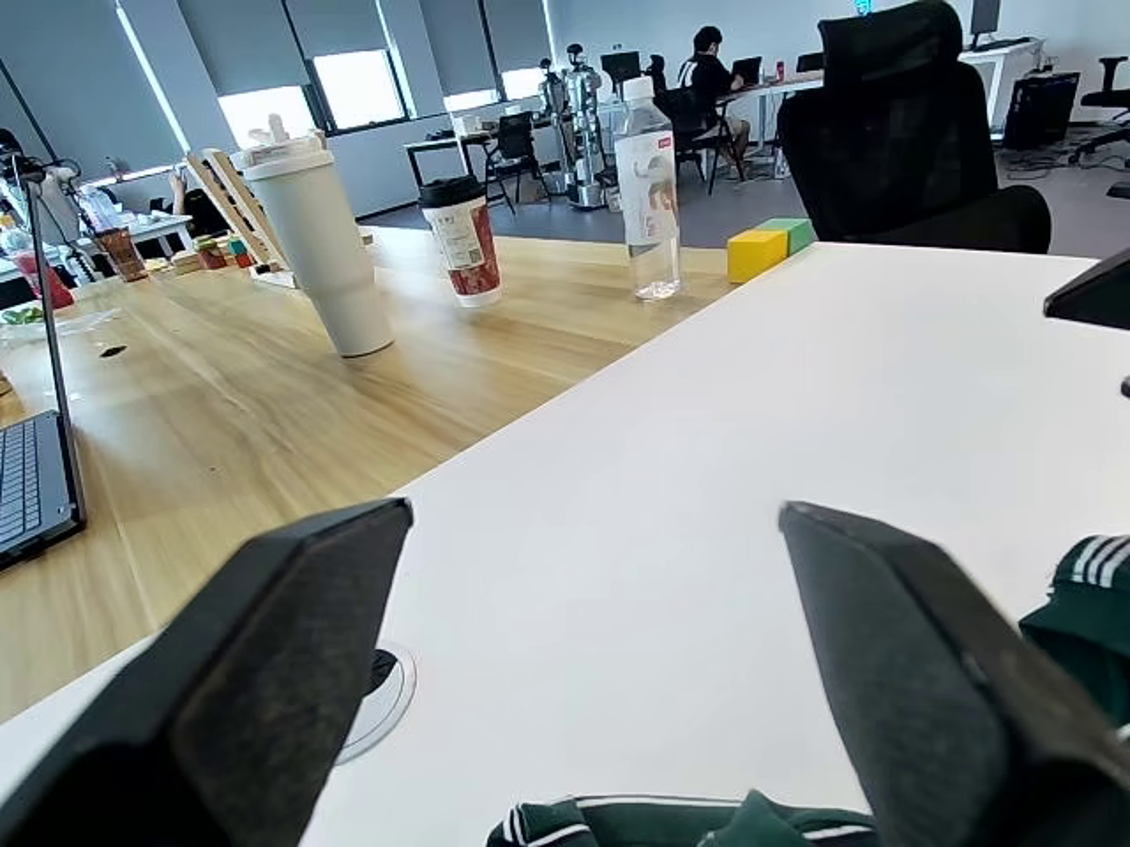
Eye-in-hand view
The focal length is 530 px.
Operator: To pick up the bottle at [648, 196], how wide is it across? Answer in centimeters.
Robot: 5.7 cm
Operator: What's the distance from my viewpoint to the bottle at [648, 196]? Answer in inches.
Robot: 21.1 in
